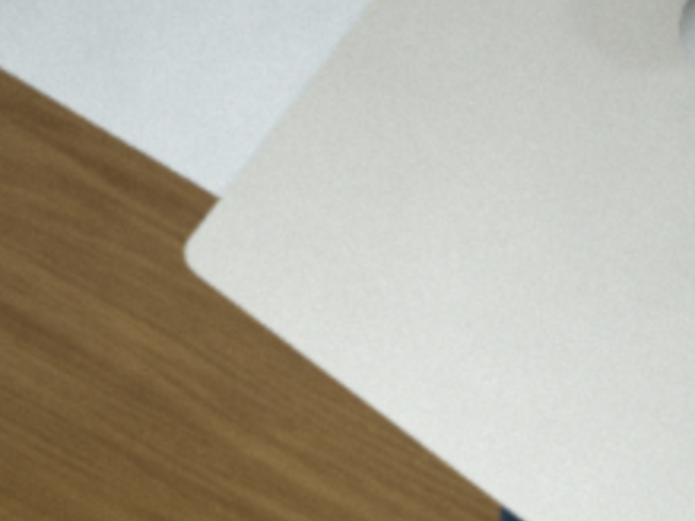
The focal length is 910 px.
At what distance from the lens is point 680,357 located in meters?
0.426

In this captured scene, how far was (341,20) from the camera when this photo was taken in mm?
412

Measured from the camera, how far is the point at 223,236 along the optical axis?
0.452m

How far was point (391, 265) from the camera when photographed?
0.440 metres

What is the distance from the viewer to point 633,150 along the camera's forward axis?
401 millimetres

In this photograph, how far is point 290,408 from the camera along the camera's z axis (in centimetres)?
134.5

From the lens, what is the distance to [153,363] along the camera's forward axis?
53.69 inches
